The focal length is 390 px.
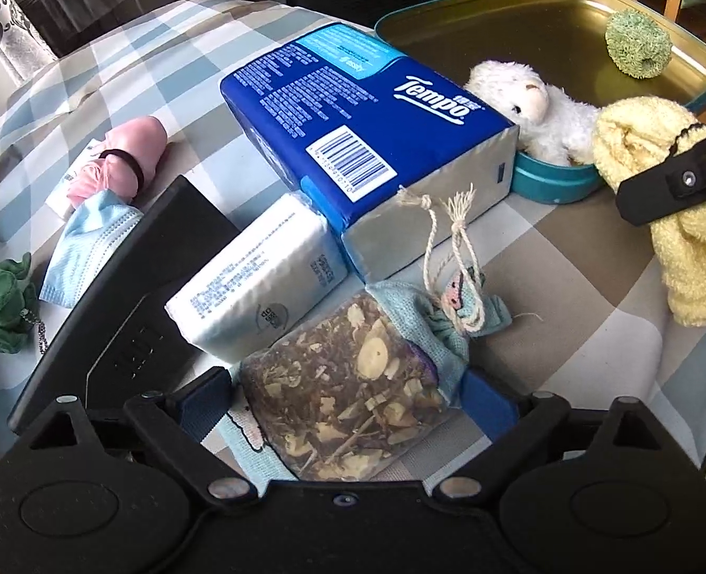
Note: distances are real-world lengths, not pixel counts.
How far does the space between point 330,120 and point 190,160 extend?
0.147 metres

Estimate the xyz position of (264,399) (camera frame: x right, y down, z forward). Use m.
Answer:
(-0.031, 0.040, 0.133)

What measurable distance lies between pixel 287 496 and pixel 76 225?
0.222m

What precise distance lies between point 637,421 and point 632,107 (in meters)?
0.112

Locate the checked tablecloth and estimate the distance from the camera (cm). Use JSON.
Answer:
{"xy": [96, 96], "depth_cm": 34.0}

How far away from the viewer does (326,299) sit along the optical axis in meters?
0.186

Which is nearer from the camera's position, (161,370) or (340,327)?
(340,327)

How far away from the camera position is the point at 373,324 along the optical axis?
4.96 inches

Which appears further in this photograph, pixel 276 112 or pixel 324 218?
pixel 276 112

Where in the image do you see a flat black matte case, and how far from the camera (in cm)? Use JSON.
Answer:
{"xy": [132, 306], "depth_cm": 16.2}

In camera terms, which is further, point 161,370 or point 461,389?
point 161,370

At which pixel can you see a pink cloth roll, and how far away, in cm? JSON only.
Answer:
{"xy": [125, 159], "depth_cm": 22.8}

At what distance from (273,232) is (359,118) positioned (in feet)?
0.204

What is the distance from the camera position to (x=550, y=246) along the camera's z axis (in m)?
0.179

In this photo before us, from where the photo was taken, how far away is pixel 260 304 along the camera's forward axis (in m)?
0.148

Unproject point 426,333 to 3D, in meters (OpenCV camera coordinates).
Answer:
(0.023, 0.015, 0.123)

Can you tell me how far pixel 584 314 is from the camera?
159 mm

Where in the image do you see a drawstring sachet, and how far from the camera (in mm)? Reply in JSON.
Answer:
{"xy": [354, 375], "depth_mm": 125}

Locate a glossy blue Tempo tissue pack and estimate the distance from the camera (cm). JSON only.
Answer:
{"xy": [359, 117], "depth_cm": 15.9}

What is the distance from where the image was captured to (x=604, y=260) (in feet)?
0.556

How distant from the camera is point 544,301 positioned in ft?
0.547

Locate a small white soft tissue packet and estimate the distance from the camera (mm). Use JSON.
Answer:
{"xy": [259, 285], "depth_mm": 143}

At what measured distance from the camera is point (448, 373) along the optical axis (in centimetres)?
12.3
